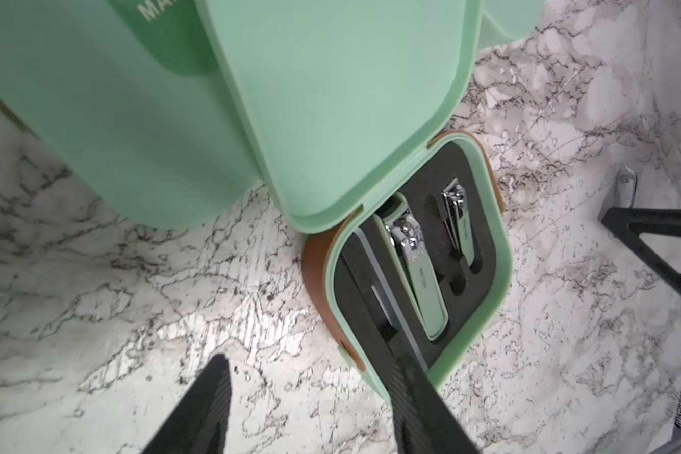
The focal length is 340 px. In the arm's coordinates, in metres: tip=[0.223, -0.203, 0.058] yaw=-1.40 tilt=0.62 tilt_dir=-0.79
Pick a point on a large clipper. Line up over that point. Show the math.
Large clipper: pixel (419, 269)
Where the gripper would land: (242, 299)
Offset right in the picture ≈ 0.083 m
Offset up in the picture ≈ 0.000 m
Picture right, in the arm's axes = (cos(yaw), sin(yaw)) = (cos(-1.40), sin(-1.40)) = (0.170, -0.985)
Picture up, in the arm's axes = (-sin(yaw), cos(yaw)) = (0.985, 0.170)
Move = offset right × picture right + offset up × picture up = 0.083 × (0.170, -0.985) + 0.000 × (0.985, 0.170) = (0.014, -0.082) m
New position = tip + move = (0.223, -0.203) + (0.014, -0.082) = (0.237, -0.285) m
Distance to move = √(0.014² + (-0.082)²) = 0.083 m
Lined up already (within 0.02 m)? 0.083 ≥ 0.02, so no
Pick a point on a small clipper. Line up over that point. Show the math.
Small clipper: pixel (458, 221)
Where the gripper would land: (242, 299)
Offset right in the picture ≈ 0.110 m
Offset up in the picture ≈ 0.019 m
Picture right, in the arm's axes = (cos(yaw), sin(yaw)) = (cos(-1.40), sin(-1.40)) = (0.170, -0.985)
Picture up, in the arm's axes = (-sin(yaw), cos(yaw)) = (0.985, 0.170)
Move = offset right × picture right + offset up × picture up = 0.110 × (0.170, -0.985) + 0.019 × (0.985, 0.170) = (0.037, -0.105) m
New position = tip + move = (0.223, -0.203) + (0.037, -0.105) = (0.260, -0.308) m
Distance to move = √(0.037² + (-0.105)²) = 0.111 m
Lined up already (within 0.02 m)? 0.111 ≥ 0.02, so no
